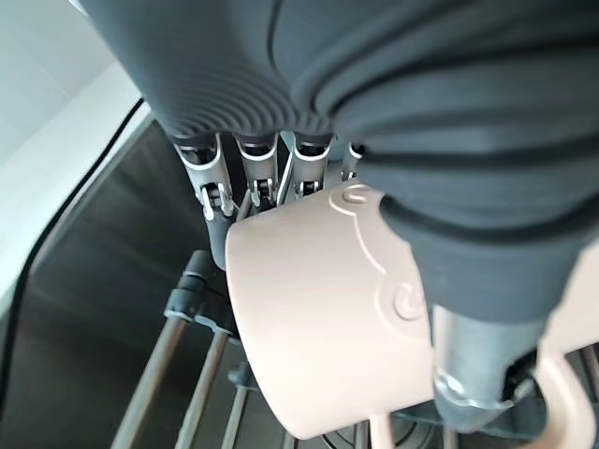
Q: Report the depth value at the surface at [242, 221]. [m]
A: Approx. 0.123 metres.
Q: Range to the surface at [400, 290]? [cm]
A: Approx. 9.6 centimetres.
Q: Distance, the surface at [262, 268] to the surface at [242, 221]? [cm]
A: Approx. 2.8 centimetres.
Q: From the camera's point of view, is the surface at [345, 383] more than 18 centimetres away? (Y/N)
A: N.
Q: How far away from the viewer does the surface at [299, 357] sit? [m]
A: Approx. 0.099 metres.
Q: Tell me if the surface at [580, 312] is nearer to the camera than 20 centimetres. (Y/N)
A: Y.
